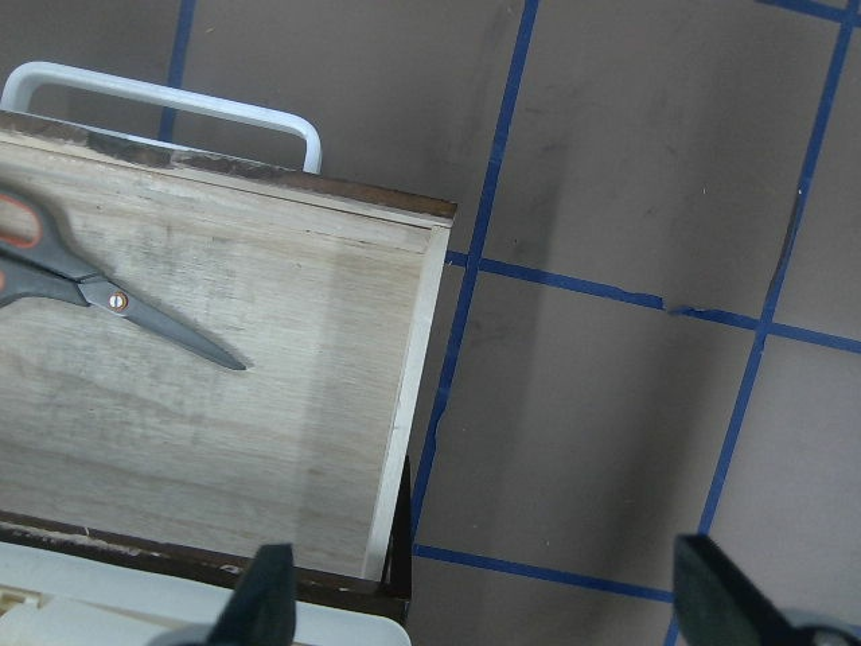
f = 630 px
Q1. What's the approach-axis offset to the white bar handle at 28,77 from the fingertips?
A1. 17.8cm.

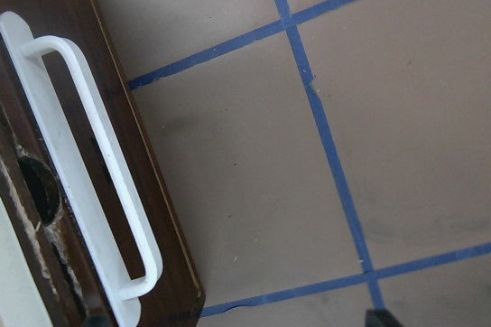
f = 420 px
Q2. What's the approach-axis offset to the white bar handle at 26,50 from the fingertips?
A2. 9.2cm.

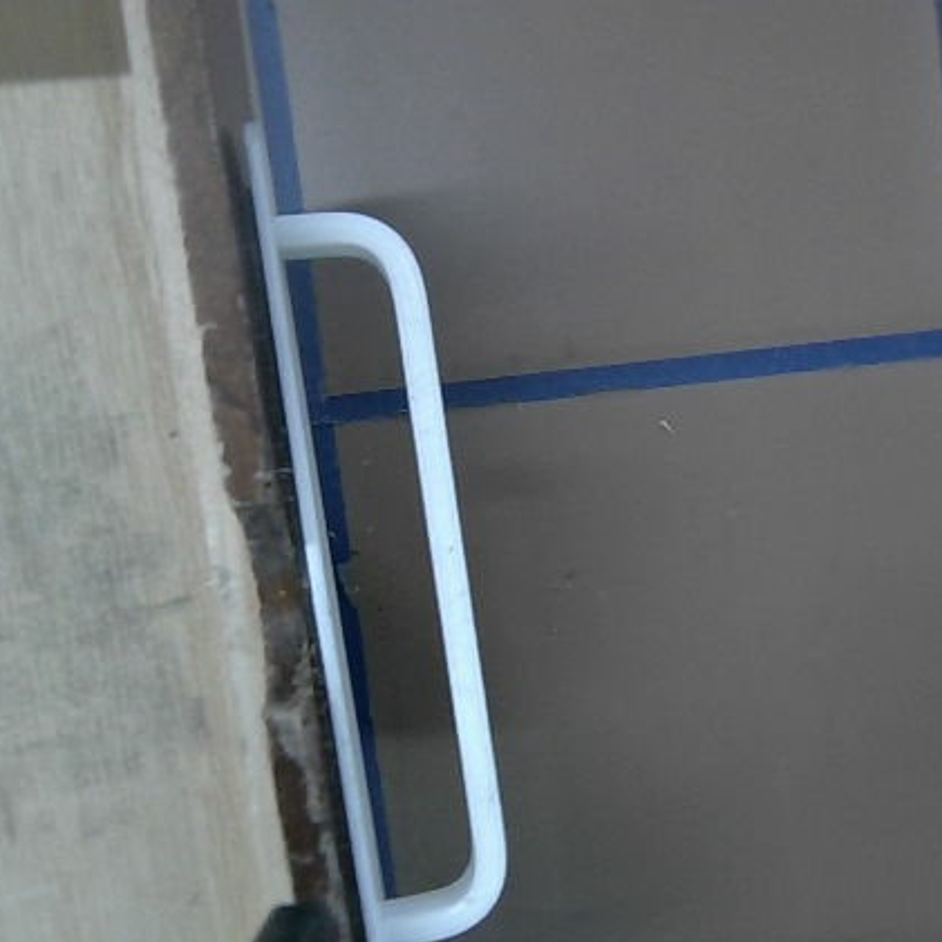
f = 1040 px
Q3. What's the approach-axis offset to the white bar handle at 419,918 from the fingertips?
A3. 7.4cm.

